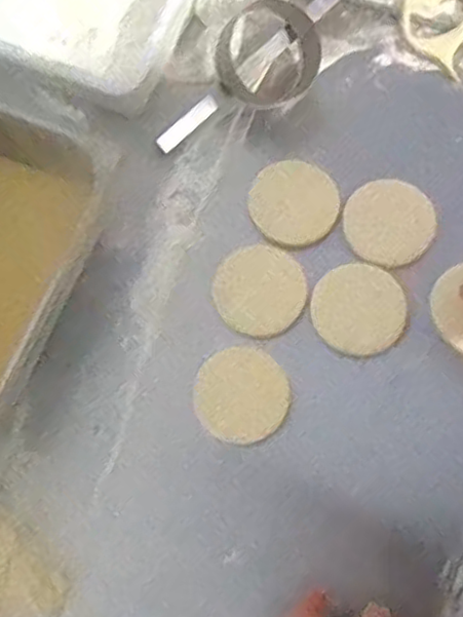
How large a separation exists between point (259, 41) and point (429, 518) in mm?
553

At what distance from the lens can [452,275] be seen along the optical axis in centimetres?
67.7

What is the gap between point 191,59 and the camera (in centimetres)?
77.5

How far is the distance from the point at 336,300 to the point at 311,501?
20.4 cm

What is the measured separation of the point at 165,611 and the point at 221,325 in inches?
10.99

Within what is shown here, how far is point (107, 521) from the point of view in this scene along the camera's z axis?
0.650 meters

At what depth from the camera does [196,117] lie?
2.413 ft

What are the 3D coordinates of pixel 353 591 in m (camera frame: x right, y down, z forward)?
(0.117, 0.270, 0.627)

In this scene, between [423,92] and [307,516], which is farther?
[423,92]

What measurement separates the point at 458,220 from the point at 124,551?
1.634 feet

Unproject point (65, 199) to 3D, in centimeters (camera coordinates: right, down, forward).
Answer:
(-18.1, -11.9, 74.0)

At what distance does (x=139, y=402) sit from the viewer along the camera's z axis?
67.8cm

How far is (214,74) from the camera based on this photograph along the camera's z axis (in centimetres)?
74.1

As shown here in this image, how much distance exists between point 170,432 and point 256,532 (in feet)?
0.422

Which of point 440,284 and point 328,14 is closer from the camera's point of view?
point 440,284

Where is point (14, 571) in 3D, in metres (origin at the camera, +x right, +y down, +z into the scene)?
(-0.201, 0.245, 0.629)

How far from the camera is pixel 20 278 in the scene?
2.407 ft

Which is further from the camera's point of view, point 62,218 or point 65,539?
point 62,218

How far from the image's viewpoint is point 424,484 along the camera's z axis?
0.644m

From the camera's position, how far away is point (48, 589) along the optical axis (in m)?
0.629

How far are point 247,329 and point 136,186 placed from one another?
0.192 meters
